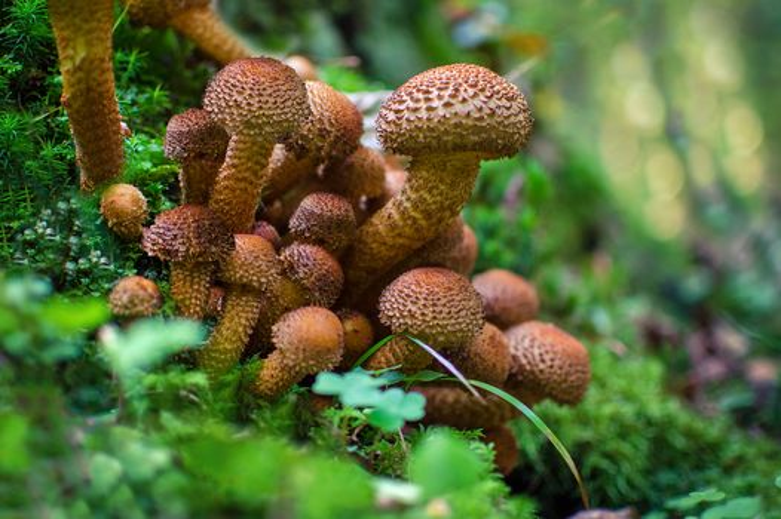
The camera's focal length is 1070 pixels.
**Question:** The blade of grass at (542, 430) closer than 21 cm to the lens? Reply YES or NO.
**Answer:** NO

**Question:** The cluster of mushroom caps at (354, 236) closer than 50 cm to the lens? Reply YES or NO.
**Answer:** YES

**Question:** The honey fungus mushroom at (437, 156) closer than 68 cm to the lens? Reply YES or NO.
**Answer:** YES

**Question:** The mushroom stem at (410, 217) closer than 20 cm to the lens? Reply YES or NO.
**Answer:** NO

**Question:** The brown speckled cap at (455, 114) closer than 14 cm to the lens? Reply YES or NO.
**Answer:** NO

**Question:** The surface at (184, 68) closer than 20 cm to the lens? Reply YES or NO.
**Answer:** NO

